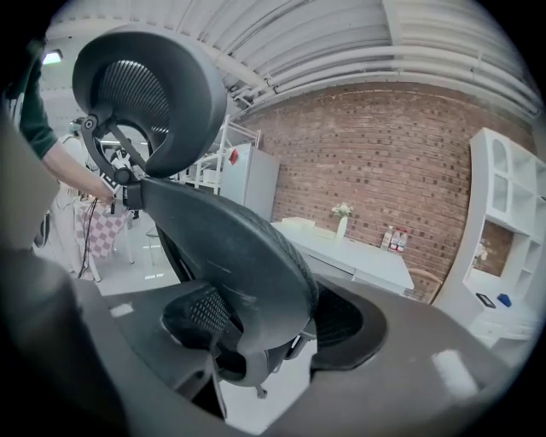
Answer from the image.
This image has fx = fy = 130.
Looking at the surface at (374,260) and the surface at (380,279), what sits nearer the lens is the surface at (380,279).
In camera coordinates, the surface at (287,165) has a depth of 167.4 centimetres.
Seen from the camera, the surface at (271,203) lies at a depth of 177.4 centimetres.
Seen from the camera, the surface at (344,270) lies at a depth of 71.9 centimetres.
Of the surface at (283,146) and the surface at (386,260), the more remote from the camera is the surface at (283,146).
